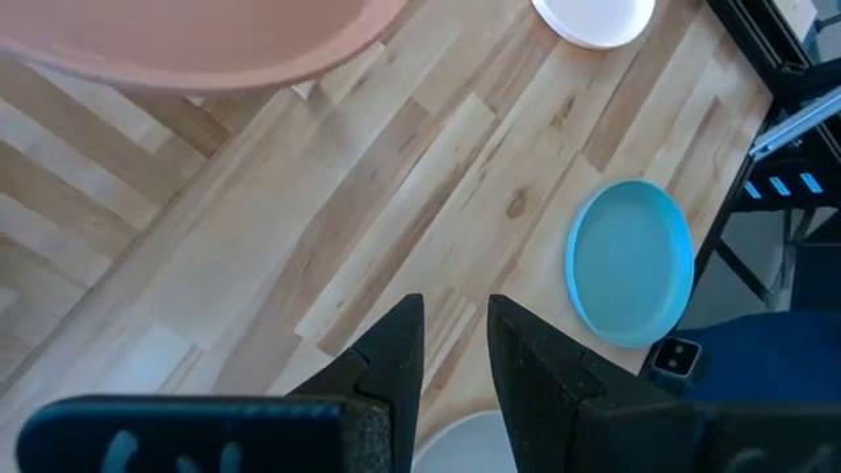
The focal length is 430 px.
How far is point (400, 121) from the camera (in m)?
0.39
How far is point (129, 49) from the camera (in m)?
0.13
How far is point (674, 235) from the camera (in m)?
0.52
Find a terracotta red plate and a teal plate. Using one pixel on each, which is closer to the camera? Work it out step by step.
Terracotta red plate: at (200, 46), depth ≈ 13.7 cm
Teal plate: at (628, 243), depth ≈ 49.7 cm
Depths: 13.7 < 49.7
Closer to the camera: terracotta red plate
